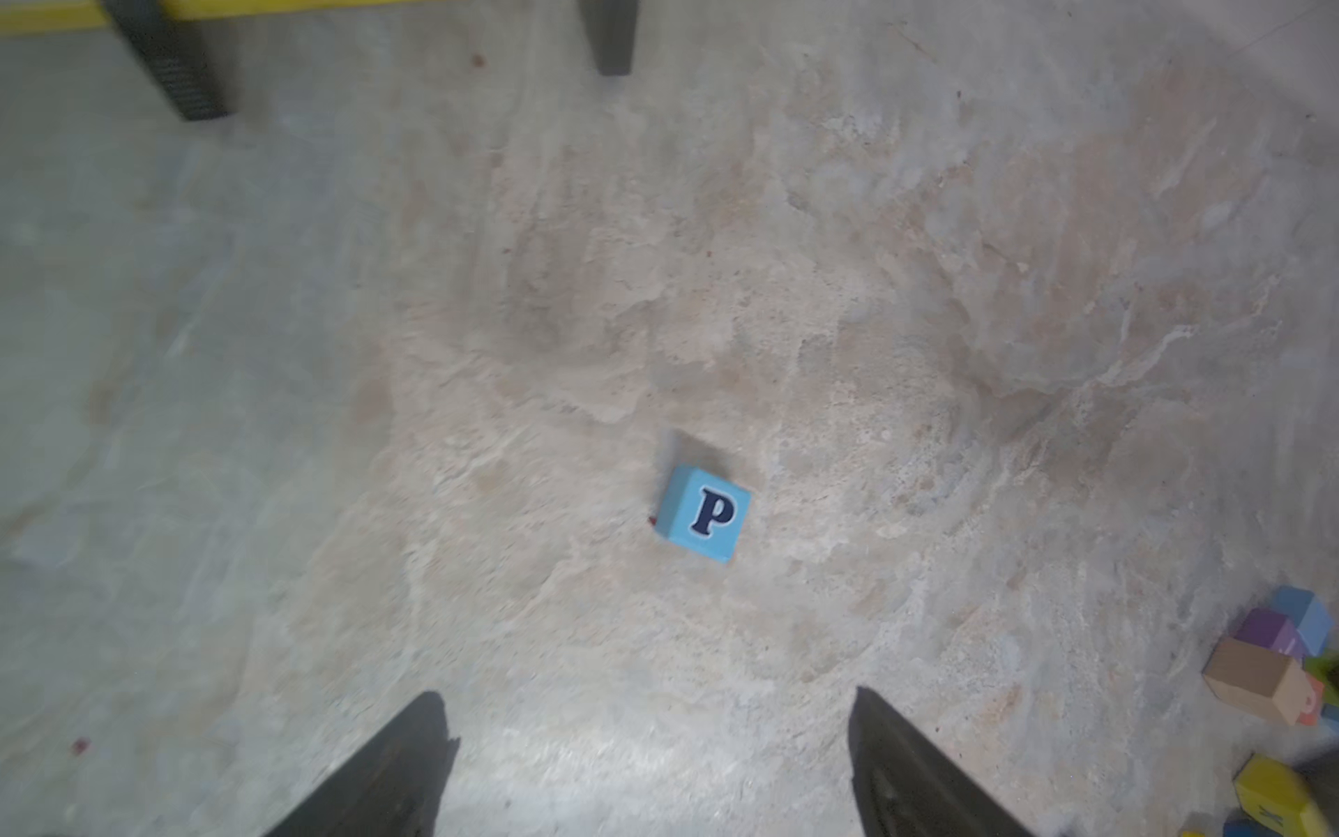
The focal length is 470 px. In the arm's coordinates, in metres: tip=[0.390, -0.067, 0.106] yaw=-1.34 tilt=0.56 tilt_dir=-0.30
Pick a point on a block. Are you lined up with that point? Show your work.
Block: pixel (704, 507)
Where the gripper would land: (577, 579)
Error right in the picture ≈ 0.045 m
Error up in the picture ≈ 0.026 m
Picture right, in the arm's axes = (cos(yaw), sin(yaw)) = (cos(-1.34), sin(-1.34)) = (0.229, -0.973)
Picture up, in the arm's axes = (-sin(yaw), cos(yaw)) = (0.973, 0.229)
Move = error right × picture right + error up × picture up = 0.045 × (0.229, -0.973) + 0.026 × (0.973, 0.229) = (0.036, -0.038) m
Target = tip + move = (0.390, -0.067) + (0.036, -0.038) = (0.426, -0.105) m
Distance to move = √(0.036² + (-0.038)²) = 0.052 m
Lined up (within 0.02 m)? 0.052 ≥ 0.02, so no
